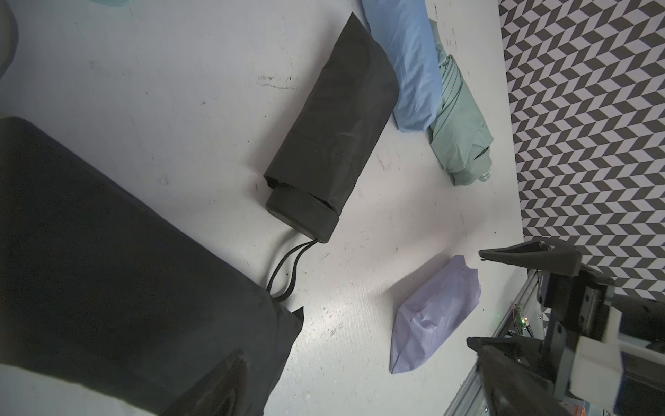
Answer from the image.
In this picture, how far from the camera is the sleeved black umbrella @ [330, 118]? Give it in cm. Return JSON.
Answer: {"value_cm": 18.0}
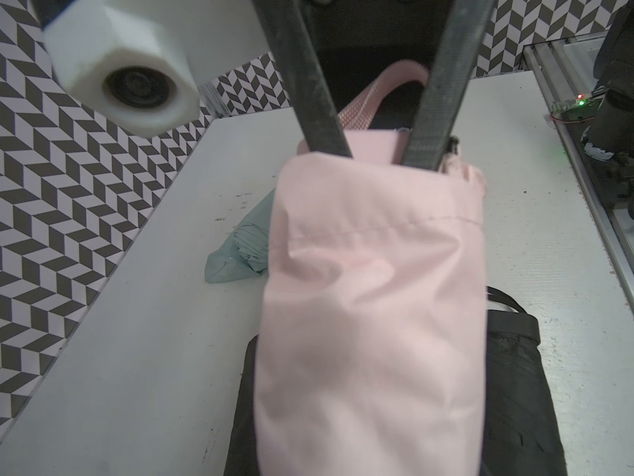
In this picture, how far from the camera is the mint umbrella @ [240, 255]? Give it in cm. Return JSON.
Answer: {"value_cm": 36.9}
